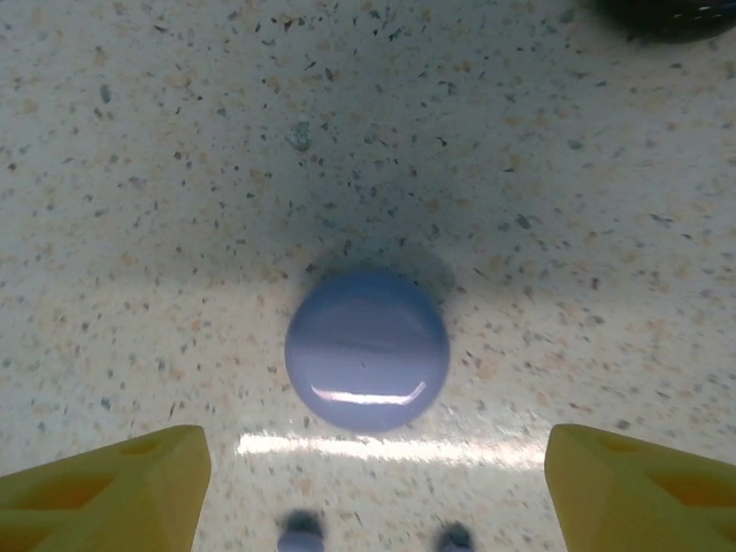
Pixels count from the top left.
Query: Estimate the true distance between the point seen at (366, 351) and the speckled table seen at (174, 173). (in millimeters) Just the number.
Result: 83
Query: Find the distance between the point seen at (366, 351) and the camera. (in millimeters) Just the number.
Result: 128
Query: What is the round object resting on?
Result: A pale, speckled surface
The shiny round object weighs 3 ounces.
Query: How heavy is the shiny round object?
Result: It weighs 3 ounces.
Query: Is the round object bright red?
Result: No, the round object is bluish-purple.
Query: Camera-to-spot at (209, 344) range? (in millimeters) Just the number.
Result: 152
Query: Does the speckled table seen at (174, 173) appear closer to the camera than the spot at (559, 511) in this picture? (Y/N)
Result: N
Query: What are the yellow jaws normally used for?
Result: Gripping and picking things up
